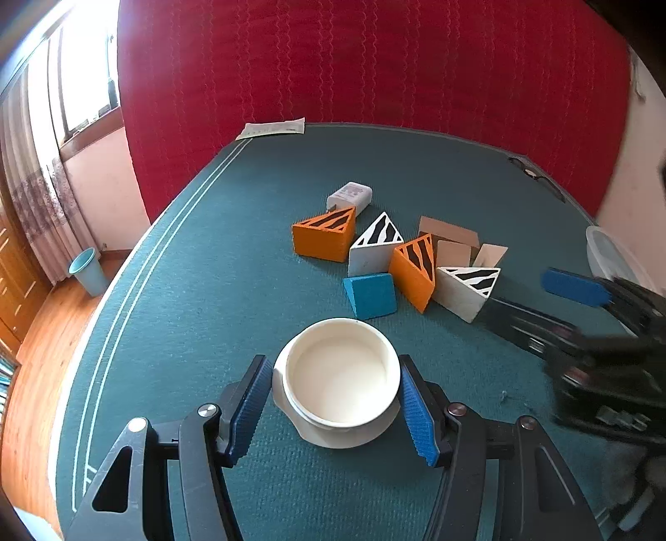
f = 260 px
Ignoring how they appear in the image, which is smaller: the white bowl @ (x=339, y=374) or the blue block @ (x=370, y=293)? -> the blue block
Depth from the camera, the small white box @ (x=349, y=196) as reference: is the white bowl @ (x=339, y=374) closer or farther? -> closer
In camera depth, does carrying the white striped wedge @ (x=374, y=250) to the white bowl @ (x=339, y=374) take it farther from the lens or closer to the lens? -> closer
